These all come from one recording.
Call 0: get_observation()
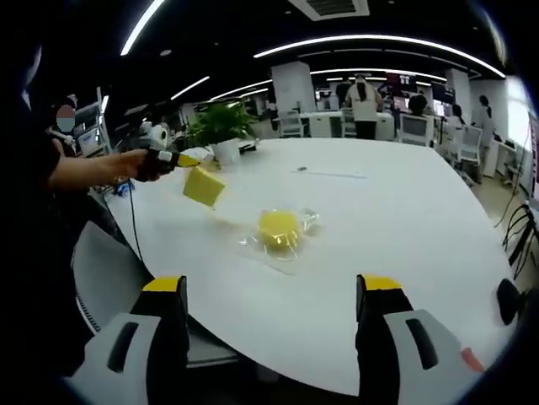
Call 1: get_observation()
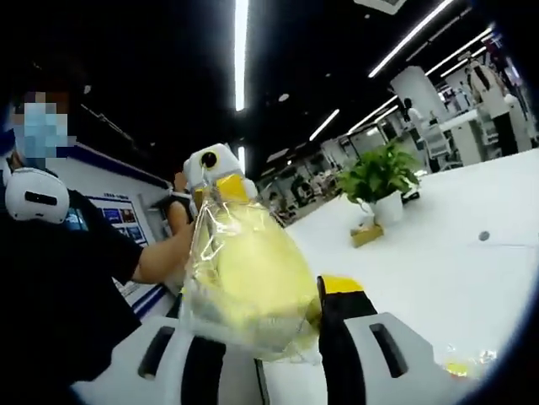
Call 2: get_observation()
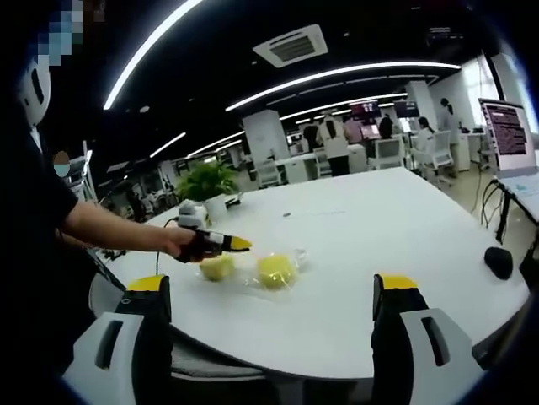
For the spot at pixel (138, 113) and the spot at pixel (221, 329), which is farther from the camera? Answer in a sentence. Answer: The more distant is the spot at pixel (138, 113).
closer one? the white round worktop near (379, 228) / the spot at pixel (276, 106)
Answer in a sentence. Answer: The white round worktop near (379, 228) is the nearer one.
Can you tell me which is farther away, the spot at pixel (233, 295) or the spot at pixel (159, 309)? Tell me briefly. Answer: Farther: the spot at pixel (233, 295)
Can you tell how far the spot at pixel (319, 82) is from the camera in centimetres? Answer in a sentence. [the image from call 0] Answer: The camera is 474.6 centimeters from the spot at pixel (319, 82).
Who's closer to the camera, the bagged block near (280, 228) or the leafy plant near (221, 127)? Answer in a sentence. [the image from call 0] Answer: That's the bagged block.
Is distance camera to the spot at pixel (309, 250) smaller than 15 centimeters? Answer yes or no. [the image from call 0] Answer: No.
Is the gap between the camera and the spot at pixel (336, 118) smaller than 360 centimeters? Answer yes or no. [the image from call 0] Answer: Yes.
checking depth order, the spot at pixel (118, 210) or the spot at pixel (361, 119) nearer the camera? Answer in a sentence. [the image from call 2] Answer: It looks like the spot at pixel (361, 119) is nearer.
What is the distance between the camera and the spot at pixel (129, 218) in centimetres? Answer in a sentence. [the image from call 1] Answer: The depth is 172.9 centimeters.
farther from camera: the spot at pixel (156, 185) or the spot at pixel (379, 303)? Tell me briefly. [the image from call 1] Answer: Looks like the spot at pixel (156, 185).
